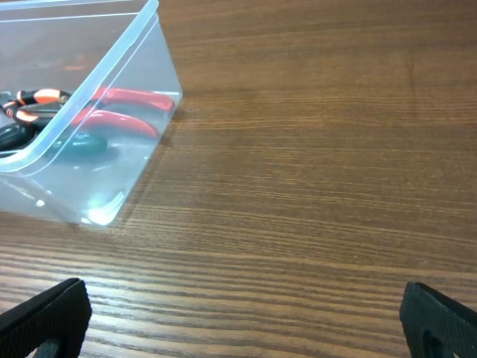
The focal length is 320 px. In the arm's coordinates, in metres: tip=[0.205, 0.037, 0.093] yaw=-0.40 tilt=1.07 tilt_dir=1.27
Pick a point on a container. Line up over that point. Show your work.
Container: pixel (77, 46)
Where the gripper would land: (279, 351)
Gap right in the image ≈ -0.193 m
Gap up in the image ≈ 0.281 m
Image right, in the arm's axes = (cos(yaw), sin(yaw)) = (cos(-0.40), sin(-0.40)) = (0.921, -0.389)
Image up, in the arm's axes = (-sin(yaw), cos(yaw)) = (0.389, 0.921)
Move = gap right * image right + gap up * image up = -0.193 * (0.921, -0.389) + 0.281 * (0.389, 0.921) = (-0.068, 0.334) m
Target = tip + move = (0.205, 0.037) + (-0.068, 0.334) = (0.137, 0.371) m
Length of the move = sqrt((-0.068)^2 + 0.334^2) = 0.341 m
Lined up already (within 0.02 m)? 0.341 >= 0.02, so no
